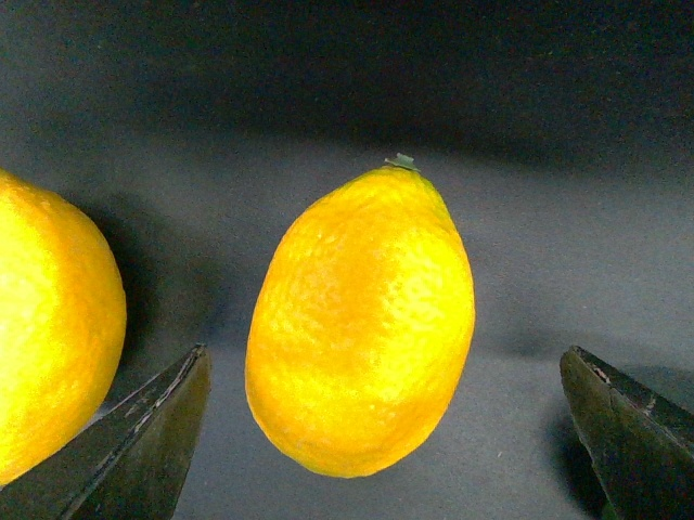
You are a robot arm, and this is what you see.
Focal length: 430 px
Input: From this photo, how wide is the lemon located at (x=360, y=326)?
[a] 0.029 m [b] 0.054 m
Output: [b] 0.054 m
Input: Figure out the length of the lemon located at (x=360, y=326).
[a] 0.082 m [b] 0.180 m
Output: [a] 0.082 m
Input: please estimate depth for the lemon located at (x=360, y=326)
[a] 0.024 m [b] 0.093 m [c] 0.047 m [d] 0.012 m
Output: [b] 0.093 m
